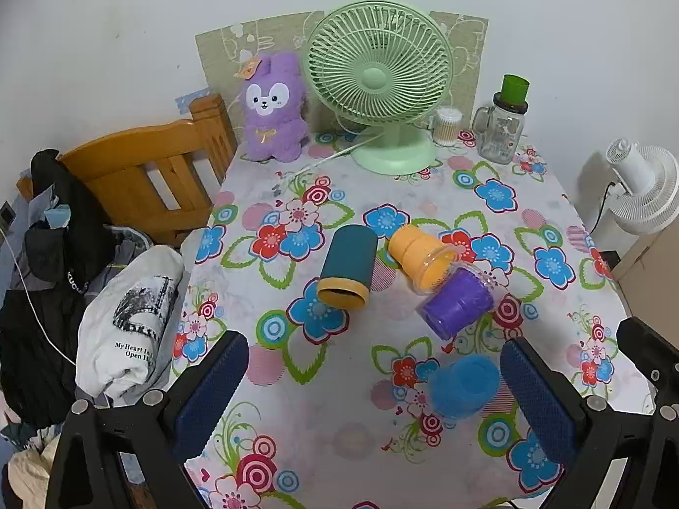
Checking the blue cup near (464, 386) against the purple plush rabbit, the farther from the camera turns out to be the purple plush rabbit.
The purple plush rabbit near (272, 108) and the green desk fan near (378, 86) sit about 24 cm from each other.
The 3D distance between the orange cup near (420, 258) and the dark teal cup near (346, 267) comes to 9 cm.
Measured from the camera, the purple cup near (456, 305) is 34 cm away.
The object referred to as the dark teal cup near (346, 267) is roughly 12 cm long.
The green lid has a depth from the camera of 47 cm.
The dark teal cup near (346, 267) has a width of 6 cm.
